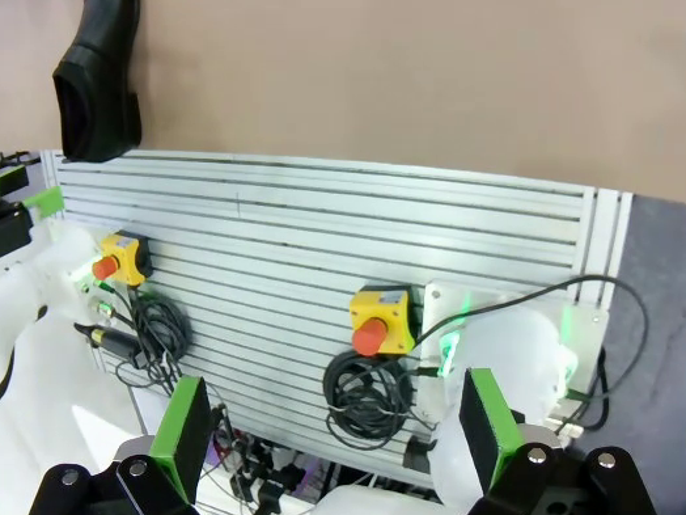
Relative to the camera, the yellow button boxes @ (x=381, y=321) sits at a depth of 598 mm.
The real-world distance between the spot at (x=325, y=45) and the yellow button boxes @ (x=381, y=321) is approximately 343 mm.
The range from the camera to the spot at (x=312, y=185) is 631 mm.
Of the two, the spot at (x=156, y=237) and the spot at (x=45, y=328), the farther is the spot at (x=45, y=328).
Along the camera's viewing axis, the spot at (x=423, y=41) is 371 mm out.
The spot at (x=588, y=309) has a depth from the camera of 538 mm.
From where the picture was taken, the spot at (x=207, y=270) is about 783 mm away.
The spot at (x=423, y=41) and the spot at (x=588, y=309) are 383 mm apart.
